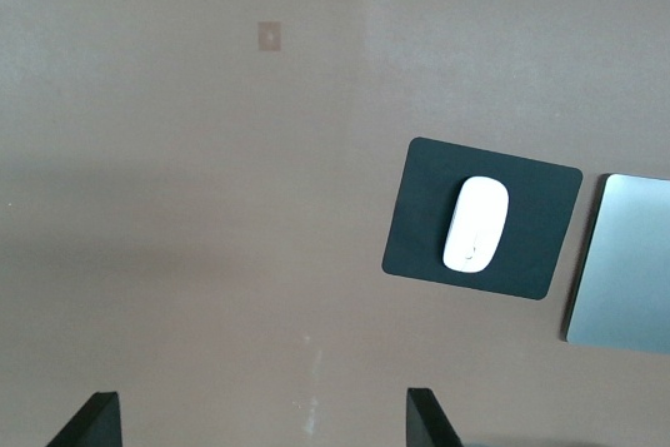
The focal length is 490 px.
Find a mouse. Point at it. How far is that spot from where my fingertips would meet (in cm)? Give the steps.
Where the fingertips would meet: pixel (265, 399), depth ≈ 16.4 cm
Mouse: pixel (476, 226), depth ≈ 54.4 cm
Forward = object depth − fingertip depth = 54.4 − 16.4 = 38.0 cm
Right of the fingertips ≈ 21.3 cm
Down from the fingertips ≈ -5.1 cm
Straight-line distance = √(forward² + right² + down²) = √(38.0² + 21.3² + (-5.1)²) = 43.9 cm
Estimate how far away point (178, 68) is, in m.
0.52
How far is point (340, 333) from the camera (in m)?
0.59
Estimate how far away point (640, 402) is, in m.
0.62
